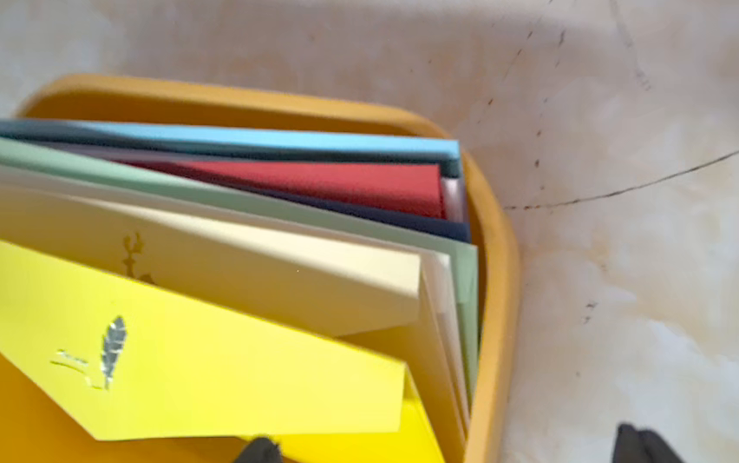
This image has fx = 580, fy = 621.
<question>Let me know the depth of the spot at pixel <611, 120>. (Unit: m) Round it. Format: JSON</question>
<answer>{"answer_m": 0.21}</answer>
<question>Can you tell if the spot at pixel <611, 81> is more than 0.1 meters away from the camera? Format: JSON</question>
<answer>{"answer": true}</answer>
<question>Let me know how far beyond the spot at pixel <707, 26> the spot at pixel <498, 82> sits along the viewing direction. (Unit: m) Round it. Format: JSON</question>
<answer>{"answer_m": 0.04}</answer>
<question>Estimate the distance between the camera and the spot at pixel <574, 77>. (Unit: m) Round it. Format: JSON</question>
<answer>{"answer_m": 0.22}</answer>
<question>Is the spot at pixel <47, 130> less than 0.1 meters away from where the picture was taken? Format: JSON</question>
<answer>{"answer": false}</answer>
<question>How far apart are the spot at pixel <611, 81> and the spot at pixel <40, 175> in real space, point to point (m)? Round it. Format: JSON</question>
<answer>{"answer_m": 0.22}</answer>
